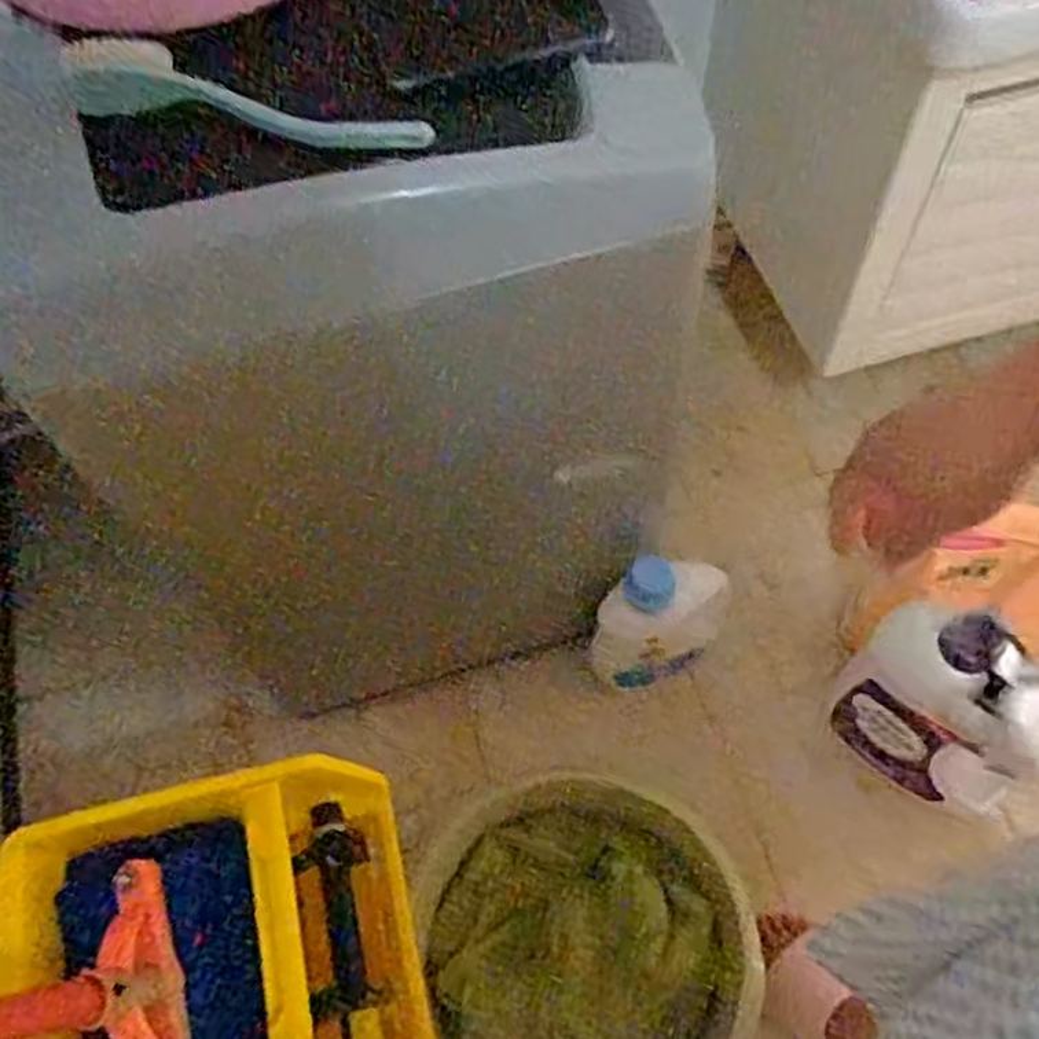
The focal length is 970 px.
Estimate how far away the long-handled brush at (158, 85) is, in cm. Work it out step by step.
Edges: (65, 73), (431, 125)
Physical size across the line of sight ≈ 23.6 cm
Apparent size = √((431 − 65)² + (125 − 73)²) = 370 px
Distance = focal length × physical size ÷ apparent size = 970 × 23.6 ÷ 370 = 61.9 cm
